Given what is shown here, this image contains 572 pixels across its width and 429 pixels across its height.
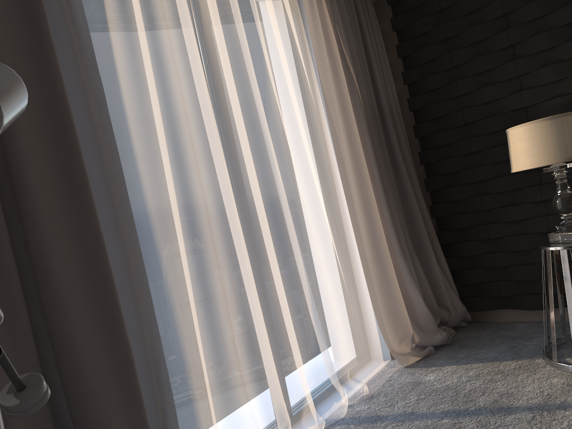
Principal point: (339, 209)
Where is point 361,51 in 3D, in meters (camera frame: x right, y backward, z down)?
(0.14, -3.35, -1.08)

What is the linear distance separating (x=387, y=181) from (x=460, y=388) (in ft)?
4.36

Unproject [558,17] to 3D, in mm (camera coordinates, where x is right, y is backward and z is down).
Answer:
(1288, -2897, -1132)

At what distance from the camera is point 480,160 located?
3339mm

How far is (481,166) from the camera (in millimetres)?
3305

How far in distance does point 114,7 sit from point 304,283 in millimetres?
1370

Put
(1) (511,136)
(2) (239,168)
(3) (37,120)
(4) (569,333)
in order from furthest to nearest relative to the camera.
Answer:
(4) (569,333)
(1) (511,136)
(2) (239,168)
(3) (37,120)

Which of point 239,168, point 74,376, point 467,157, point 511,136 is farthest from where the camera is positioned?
point 467,157

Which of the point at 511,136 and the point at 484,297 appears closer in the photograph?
the point at 511,136

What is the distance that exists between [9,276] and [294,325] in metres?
1.34

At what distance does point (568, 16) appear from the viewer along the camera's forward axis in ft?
9.34

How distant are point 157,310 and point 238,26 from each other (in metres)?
1.33

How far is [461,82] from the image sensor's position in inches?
130

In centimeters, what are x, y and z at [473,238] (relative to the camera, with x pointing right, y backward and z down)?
(93, -343, 20)

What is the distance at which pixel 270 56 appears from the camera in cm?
253

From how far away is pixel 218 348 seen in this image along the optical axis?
1.89 m

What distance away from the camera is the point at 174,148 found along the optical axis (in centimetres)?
188

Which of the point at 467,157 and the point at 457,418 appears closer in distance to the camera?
the point at 457,418

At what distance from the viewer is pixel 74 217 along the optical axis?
135 cm

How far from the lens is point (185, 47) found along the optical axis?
1.97 meters

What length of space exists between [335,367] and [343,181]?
1034 mm

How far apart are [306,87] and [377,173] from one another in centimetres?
69

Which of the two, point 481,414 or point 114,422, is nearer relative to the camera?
point 114,422
